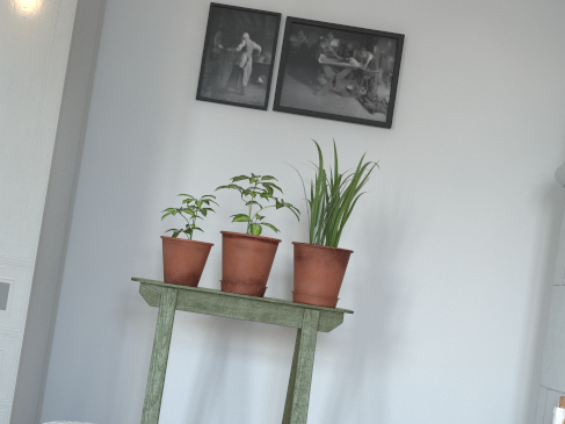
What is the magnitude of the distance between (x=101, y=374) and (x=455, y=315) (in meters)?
1.24

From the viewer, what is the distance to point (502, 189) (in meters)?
3.63

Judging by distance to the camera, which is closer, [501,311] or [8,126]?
[8,126]

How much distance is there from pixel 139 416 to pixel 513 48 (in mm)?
1823

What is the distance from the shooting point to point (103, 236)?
351cm

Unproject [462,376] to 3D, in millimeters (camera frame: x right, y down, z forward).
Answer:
(619, 569, 3591)

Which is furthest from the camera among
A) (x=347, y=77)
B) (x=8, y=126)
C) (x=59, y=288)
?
(x=347, y=77)

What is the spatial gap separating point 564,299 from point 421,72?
0.96 m

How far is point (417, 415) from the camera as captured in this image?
357cm

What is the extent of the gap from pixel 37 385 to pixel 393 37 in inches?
65.9

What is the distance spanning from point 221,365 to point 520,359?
1036 millimetres

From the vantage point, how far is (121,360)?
350 centimetres

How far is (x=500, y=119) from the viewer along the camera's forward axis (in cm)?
364

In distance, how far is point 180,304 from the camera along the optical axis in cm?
302

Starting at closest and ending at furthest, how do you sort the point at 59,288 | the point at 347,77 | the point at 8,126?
the point at 8,126
the point at 59,288
the point at 347,77

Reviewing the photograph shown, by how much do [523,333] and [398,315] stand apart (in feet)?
1.45

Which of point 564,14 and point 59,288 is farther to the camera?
point 564,14

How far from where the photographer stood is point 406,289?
359 centimetres

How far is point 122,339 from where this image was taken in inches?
138

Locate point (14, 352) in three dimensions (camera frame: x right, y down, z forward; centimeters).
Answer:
(-72, 38, 274)

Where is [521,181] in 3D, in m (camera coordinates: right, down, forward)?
(0.83, -0.11, 3.64)

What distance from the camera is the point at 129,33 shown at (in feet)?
11.6

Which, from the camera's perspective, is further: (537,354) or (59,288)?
(537,354)
